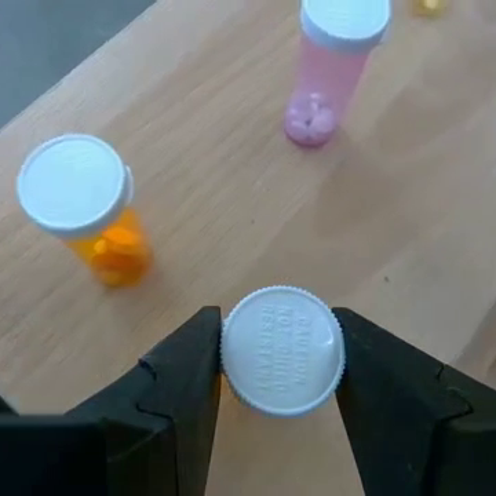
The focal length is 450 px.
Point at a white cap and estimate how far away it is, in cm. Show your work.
Location: (281, 332)
Edges: (282, 287), (282, 416)
Apparent span = 416 − 287 = 129 px
True span ≈ 2.7 cm
Depth = focal length × true span ÷ apparent span = 450 × 2.7 ÷ 129 = 9.4 cm
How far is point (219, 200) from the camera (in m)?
0.176
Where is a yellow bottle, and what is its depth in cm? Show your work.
Location: (76, 177)
Edges: (64, 240), (127, 168)
Apparent span = √((127 − 64)² + (240 − 168)²) = 96 px
True span ≈ 2.4 cm
Depth = focal length × true span ÷ apparent span = 450 × 2.4 ÷ 96 = 11.2 cm
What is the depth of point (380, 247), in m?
0.173
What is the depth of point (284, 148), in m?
0.185
